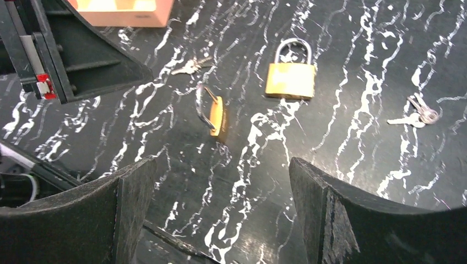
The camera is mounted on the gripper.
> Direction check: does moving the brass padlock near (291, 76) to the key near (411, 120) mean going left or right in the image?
right
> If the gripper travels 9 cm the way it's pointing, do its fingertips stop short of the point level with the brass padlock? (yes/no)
yes
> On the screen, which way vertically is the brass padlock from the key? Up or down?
up
